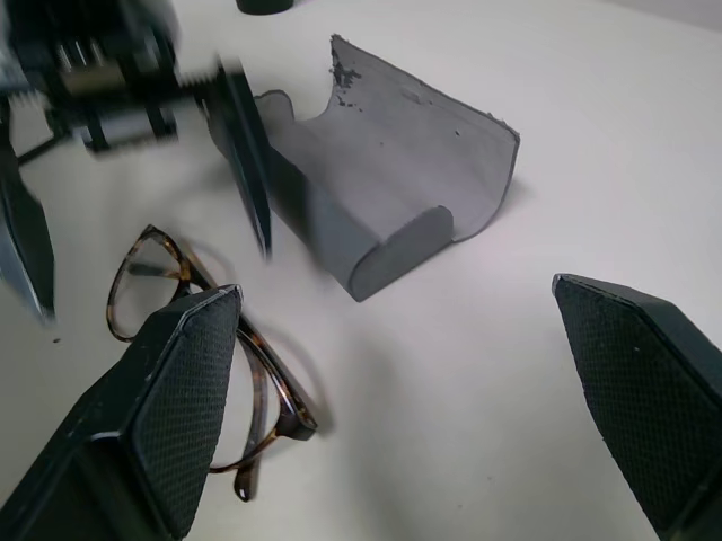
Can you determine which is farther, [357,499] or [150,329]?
[357,499]

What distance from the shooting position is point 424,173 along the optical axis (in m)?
0.257

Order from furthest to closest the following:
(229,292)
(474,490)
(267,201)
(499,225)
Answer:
(499,225)
(267,201)
(474,490)
(229,292)

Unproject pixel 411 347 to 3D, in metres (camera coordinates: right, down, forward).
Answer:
(0.022, 0.032, 0.182)

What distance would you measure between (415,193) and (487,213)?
0.040m

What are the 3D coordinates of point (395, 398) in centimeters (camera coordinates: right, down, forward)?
(1.4, 4.9, 16.7)

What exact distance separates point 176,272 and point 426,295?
0.397ft

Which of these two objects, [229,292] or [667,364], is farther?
[229,292]

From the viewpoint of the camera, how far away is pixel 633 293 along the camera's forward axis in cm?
7.9

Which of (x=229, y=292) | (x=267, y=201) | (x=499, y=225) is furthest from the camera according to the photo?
(x=499, y=225)

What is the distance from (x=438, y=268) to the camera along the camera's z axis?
8.28 inches

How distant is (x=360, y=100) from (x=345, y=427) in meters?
0.211

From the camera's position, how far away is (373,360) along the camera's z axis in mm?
179

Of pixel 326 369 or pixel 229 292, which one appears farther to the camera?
pixel 326 369

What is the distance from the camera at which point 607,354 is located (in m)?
0.080

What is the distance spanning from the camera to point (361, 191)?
0.249m

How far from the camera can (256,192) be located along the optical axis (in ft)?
0.557

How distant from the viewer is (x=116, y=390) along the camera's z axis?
0.197 feet

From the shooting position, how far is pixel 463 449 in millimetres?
150

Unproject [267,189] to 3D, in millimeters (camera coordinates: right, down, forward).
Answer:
(-34, -30, 172)

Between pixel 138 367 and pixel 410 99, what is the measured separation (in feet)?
0.742

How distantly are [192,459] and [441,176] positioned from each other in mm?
212

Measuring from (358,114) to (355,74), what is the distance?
25 mm
